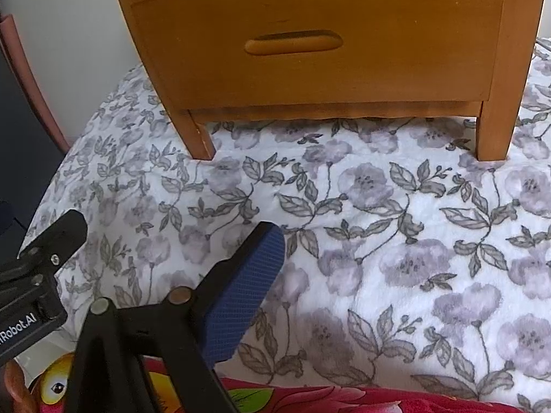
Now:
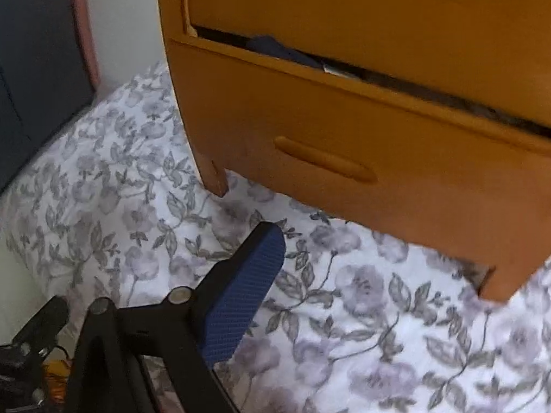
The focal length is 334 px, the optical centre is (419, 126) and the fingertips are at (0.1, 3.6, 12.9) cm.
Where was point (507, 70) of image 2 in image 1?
out of view
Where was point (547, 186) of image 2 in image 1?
out of view
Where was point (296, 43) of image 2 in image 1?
out of view
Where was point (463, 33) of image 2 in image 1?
out of view
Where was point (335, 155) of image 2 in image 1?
[301, 35]
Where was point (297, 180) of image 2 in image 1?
[274, 78]
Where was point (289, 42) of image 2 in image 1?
out of view
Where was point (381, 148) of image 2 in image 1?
[339, 6]
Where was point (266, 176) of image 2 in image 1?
[246, 94]
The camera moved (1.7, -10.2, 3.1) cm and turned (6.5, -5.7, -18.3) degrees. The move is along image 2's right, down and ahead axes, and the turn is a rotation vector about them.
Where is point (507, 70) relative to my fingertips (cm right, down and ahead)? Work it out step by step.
Match in image 1: out of view, so can't triangulate
Depth by eye ~ 22.5 cm
Right of the camera ~ 6.1 cm
Down from the camera ~ -3.9 cm
Offset = (right, down, depth) - fingertips = (6.1, -3.9, 22.5) - (0.1, 3.6, 12.9) = (6.0, -7.5, 9.6) cm
Between the fingers? no
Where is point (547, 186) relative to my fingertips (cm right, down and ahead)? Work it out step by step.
Match in image 1: out of view, so can't triangulate
Depth by eye ~ 23.9 cm
Right of the camera ~ 9.7 cm
Down from the camera ~ 4.6 cm
Offset = (right, down, depth) - fingertips = (9.7, 4.6, 23.9) - (0.1, 3.6, 12.9) = (9.6, 1.0, 11.0) cm
Between the fingers? no
